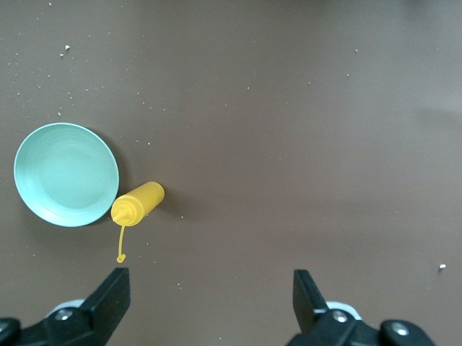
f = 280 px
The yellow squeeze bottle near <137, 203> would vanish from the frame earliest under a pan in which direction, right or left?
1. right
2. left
1. right
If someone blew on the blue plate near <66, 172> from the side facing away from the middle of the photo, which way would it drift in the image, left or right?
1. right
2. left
1. right
